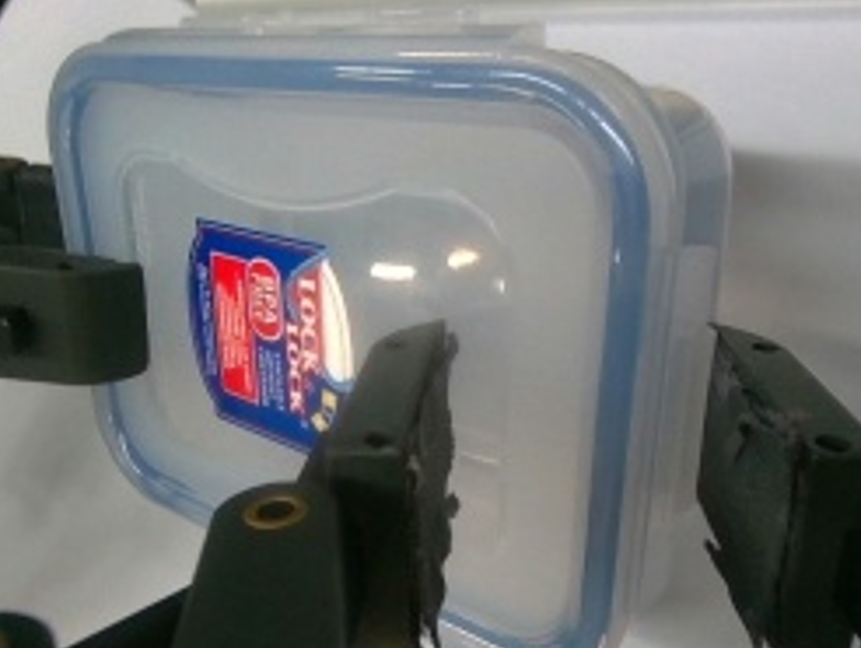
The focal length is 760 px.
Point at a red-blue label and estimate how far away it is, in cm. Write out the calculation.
Position in the image: (264, 355)
Opposite edges: (269, 236), (269, 436)
Apparent span = 436 − 236 = 200 px
Physical span ≈ 3.1 cm
Depth = focal length × physical span ÷ apparent span = 760 × 3.1 ÷ 200 = 11.8 cm
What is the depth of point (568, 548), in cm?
8.9
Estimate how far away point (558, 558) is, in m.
0.090
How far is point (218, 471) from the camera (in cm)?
13.3
